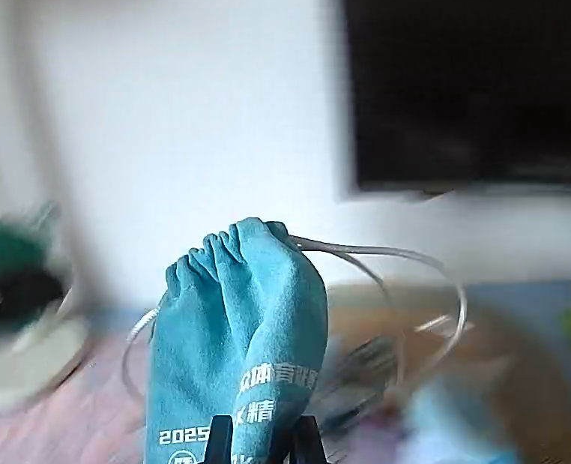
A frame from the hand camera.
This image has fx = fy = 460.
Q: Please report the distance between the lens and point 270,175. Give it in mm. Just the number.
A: 478
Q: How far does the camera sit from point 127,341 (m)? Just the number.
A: 0.473
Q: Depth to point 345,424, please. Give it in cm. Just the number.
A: 28.8
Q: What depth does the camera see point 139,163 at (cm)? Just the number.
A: 47.6
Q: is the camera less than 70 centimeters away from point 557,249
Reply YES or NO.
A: YES
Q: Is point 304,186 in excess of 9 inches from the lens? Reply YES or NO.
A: YES
